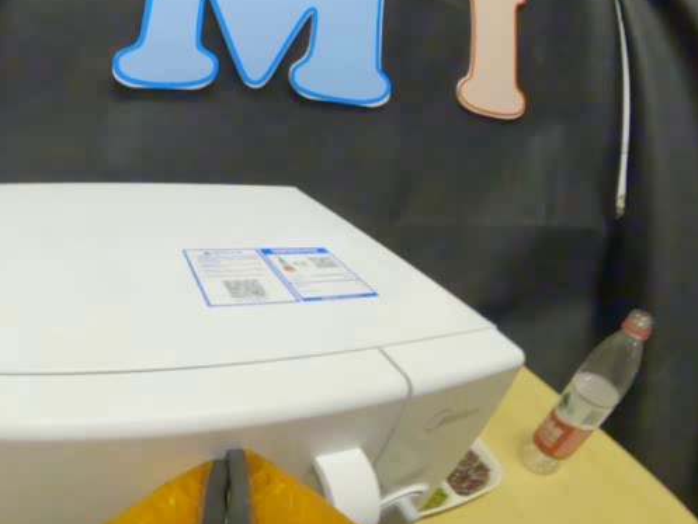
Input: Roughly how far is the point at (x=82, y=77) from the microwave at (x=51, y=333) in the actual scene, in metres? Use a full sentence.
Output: The Euclidean distance from the point at (x=82, y=77) to the microwave at (x=51, y=333) measures 0.387 metres.
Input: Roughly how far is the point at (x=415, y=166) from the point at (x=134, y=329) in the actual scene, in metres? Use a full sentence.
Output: The Euclidean distance from the point at (x=415, y=166) to the point at (x=134, y=329) measures 0.554 metres.
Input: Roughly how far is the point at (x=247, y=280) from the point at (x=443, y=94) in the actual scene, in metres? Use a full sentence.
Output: The Euclidean distance from the point at (x=247, y=280) to the point at (x=443, y=94) measures 0.545 metres.
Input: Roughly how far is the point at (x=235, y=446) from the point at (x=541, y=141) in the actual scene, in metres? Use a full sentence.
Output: The Euclidean distance from the point at (x=235, y=446) to the point at (x=541, y=141) measures 0.802 metres.
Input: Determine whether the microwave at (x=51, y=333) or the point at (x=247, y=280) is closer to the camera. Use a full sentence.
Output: When the microwave at (x=51, y=333) and the point at (x=247, y=280) are compared by distance to the camera, the closer is the microwave at (x=51, y=333).
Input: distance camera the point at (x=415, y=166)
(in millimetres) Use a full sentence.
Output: Looking through the camera, the point at (x=415, y=166) is about 643 millimetres away.
